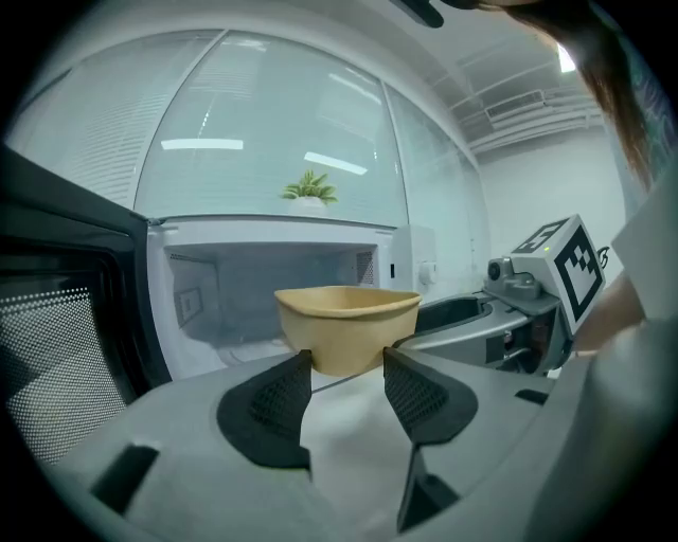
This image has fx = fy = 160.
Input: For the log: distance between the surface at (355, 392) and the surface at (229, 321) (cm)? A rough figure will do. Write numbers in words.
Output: thirty-five centimetres
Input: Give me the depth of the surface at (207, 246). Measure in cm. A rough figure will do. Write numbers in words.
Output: fifteen centimetres
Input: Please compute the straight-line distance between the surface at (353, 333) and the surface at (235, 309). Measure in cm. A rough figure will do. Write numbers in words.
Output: thirty-nine centimetres
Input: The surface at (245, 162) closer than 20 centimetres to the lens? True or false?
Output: false
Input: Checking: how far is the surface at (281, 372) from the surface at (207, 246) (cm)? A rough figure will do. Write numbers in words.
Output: sixteen centimetres
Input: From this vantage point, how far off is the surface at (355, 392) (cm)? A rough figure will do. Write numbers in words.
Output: twenty-one centimetres
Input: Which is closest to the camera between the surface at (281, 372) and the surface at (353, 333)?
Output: the surface at (281, 372)
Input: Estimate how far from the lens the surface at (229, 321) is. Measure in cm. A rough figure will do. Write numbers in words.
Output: thirty-five centimetres
